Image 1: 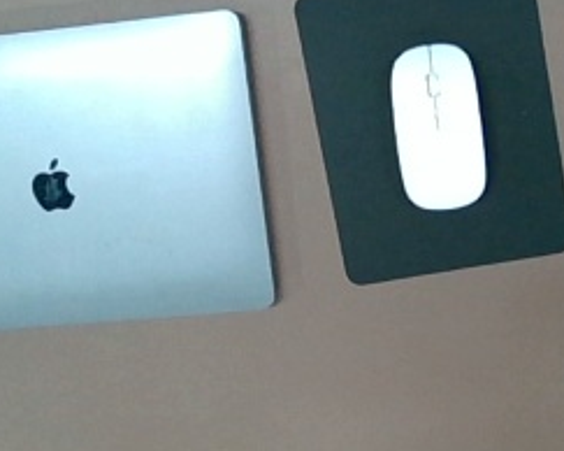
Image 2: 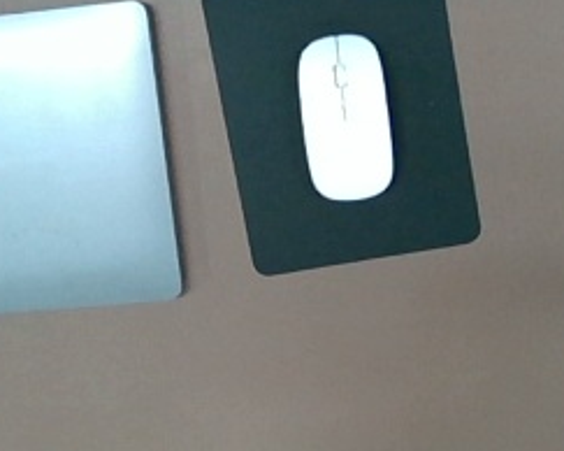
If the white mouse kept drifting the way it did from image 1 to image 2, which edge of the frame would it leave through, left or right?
Left.

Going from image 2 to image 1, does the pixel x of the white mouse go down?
No.

